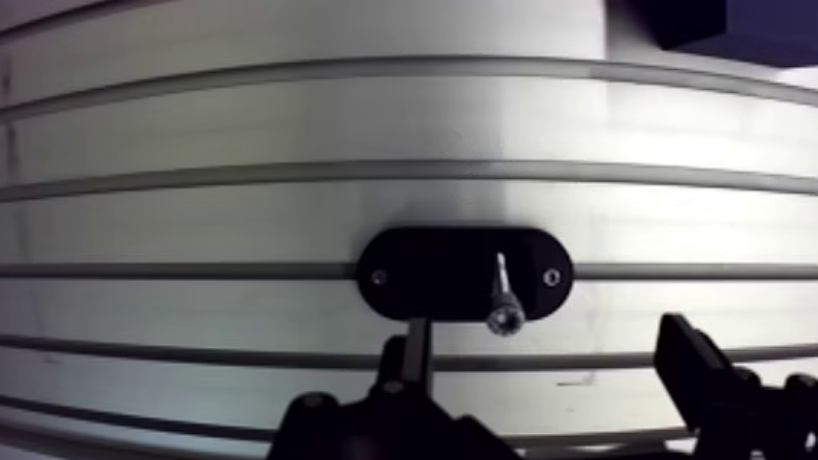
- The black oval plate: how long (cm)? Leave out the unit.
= 10.5
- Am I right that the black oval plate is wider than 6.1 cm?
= No.
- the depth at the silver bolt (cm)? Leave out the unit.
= 22.6
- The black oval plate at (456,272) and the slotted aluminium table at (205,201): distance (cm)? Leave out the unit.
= 13.4
